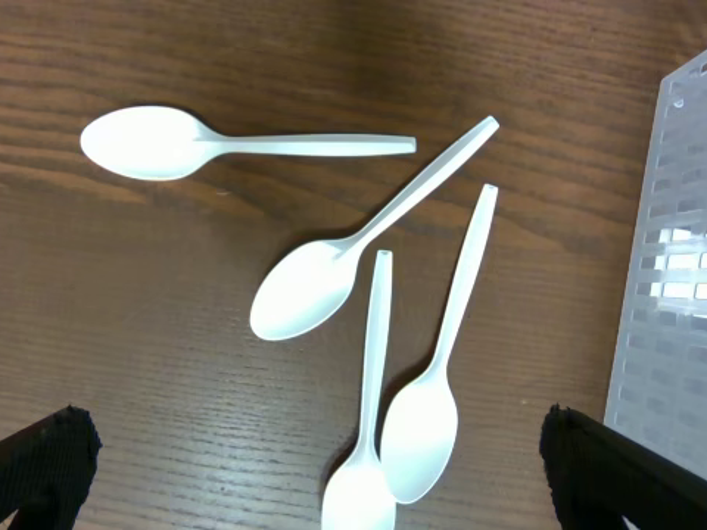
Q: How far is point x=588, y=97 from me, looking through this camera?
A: 272 mm.
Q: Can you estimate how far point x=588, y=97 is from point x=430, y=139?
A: 91 mm.
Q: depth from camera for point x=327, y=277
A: 243 mm.
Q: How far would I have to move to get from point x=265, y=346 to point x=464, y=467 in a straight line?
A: 124 mm.
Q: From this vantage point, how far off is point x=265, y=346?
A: 247 mm.
